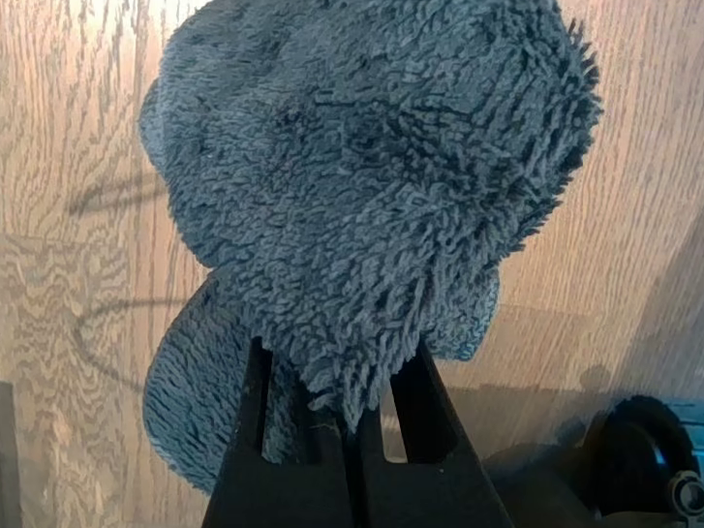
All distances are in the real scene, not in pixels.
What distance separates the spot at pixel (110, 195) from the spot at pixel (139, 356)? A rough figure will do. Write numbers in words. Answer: fifteen centimetres
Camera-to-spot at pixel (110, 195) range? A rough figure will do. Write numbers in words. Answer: forty-eight centimetres
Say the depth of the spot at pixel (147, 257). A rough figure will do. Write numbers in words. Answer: fifty centimetres
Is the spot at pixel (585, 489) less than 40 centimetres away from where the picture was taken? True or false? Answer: false
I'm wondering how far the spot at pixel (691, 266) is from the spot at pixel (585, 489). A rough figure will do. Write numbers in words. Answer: twenty-one centimetres
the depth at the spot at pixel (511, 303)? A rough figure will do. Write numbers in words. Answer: fifty-five centimetres
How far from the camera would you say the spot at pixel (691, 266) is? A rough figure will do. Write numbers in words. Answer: fifty-five centimetres
